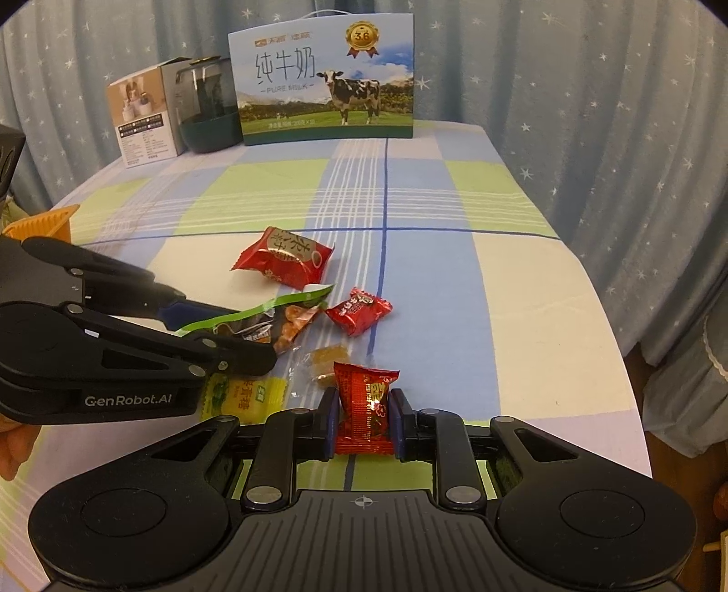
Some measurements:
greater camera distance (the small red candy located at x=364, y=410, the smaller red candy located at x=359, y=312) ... the smaller red candy
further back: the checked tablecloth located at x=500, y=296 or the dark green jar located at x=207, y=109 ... the dark green jar
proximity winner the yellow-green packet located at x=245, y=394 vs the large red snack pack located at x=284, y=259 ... the yellow-green packet
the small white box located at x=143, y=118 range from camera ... 444 mm
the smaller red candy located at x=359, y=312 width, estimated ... 23 mm
